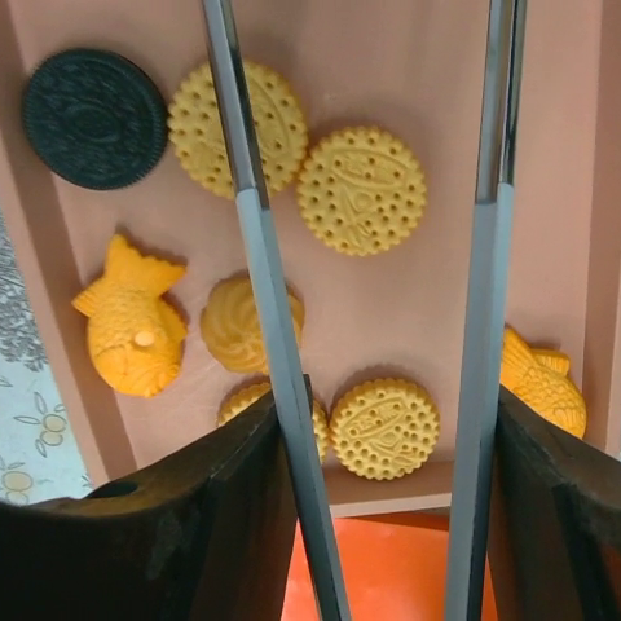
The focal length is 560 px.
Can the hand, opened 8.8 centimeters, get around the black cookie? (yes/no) yes
